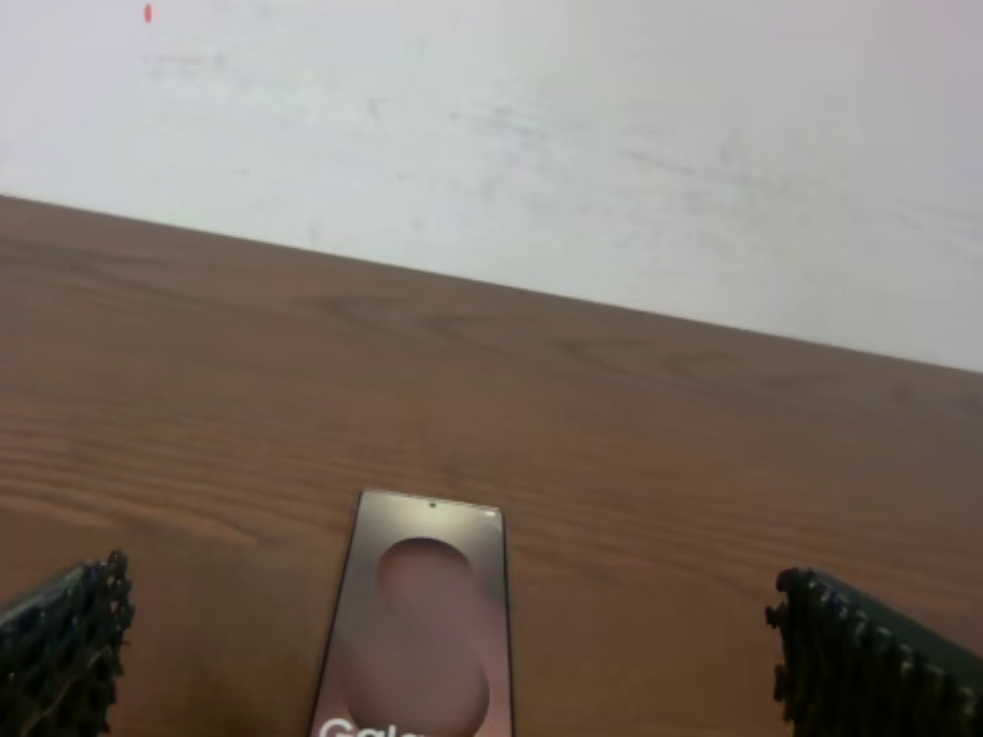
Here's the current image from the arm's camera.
Distance from the jaw tips to the phone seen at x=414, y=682 along the approach axis in centimetres?
=> Something like 11.4 centimeters.
What left/right and up/down correction puts the phone dead ahead of the jaws in centimetres?
=> The move is 2.1 centimeters left and 16.0 centimeters down.
